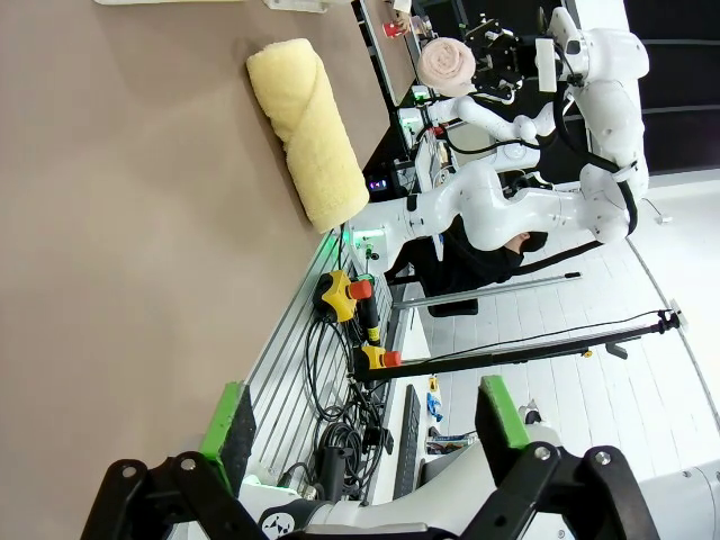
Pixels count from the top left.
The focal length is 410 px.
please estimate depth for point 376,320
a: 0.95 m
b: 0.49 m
a
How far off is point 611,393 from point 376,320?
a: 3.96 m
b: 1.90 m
b
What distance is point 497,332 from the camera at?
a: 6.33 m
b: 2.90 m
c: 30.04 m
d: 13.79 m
b
